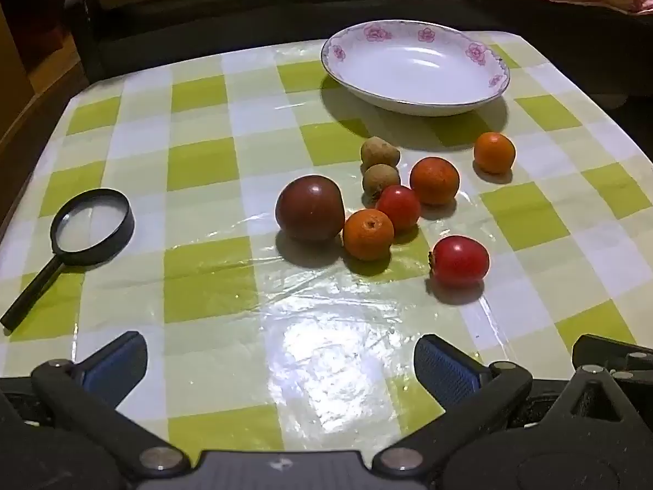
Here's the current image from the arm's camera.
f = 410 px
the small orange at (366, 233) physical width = 30 millimeters
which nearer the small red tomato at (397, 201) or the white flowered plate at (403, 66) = the small red tomato
